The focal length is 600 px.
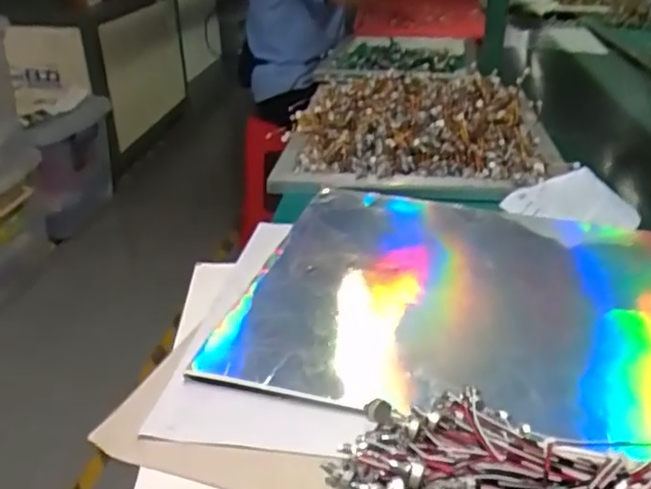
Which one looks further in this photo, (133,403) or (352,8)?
(352,8)

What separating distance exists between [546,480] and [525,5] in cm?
213.6

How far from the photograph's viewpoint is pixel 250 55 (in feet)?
5.517

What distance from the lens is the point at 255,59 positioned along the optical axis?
173.6cm

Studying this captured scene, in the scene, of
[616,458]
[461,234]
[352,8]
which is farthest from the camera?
[352,8]

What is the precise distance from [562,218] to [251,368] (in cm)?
45.4

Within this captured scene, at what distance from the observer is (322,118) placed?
992 millimetres

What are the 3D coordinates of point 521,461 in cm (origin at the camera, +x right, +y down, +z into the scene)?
(12.2, 13.4, 36.9)

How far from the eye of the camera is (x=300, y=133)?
93.5 centimetres

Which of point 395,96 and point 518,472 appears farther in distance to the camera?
point 395,96

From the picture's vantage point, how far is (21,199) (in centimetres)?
182.2

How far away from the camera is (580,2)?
203.8 centimetres

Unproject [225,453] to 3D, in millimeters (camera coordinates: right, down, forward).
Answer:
(-71, 149, 435)

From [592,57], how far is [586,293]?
4.318 ft

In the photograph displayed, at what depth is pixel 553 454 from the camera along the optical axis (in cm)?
37.4

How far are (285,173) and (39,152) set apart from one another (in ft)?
4.625

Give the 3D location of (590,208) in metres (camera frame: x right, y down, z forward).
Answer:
(0.329, -0.045, 0.733)

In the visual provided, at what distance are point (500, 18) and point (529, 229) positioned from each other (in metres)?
0.560

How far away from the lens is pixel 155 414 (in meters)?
0.460

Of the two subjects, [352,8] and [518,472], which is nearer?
[518,472]

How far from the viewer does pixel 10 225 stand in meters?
1.740

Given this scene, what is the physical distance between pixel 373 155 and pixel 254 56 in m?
1.009

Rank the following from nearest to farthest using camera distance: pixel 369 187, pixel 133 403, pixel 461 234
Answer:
pixel 133 403, pixel 461 234, pixel 369 187
